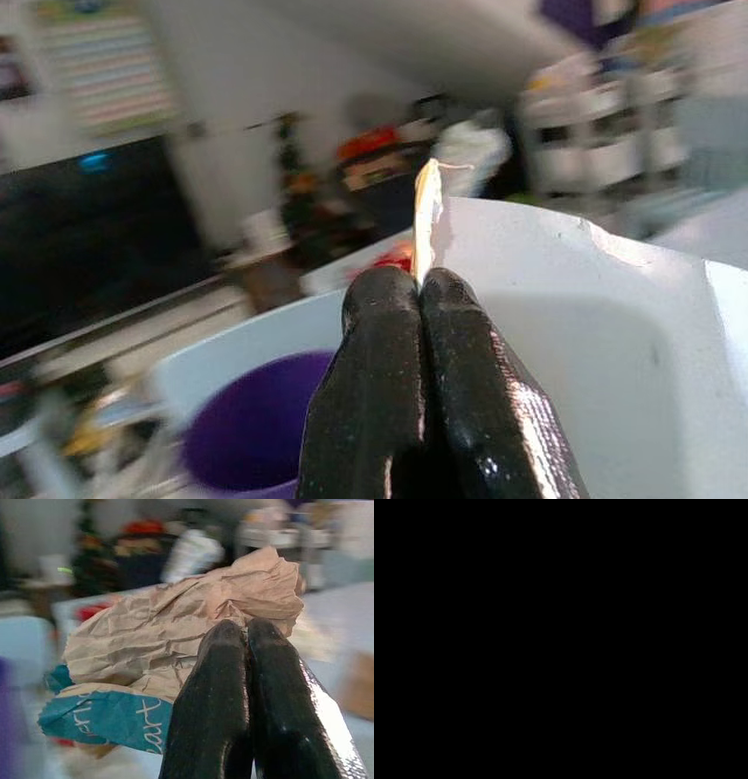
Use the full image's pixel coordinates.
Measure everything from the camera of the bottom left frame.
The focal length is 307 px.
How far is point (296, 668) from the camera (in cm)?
6.7
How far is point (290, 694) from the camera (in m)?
0.061
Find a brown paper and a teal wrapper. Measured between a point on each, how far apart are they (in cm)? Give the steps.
Brown paper: pixel (193, 621), depth ≈ 12.8 cm
Teal wrapper: pixel (101, 715), depth ≈ 11.2 cm
Offset in the image plane ≈ 4.7 cm
Depth offset = 12.8 - 11.2 = 1.6 cm
Distance = √(offset in the image plane² + depth offset²) = √(4.7² + 1.6²) = 5.0 cm
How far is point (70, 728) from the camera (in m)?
0.112
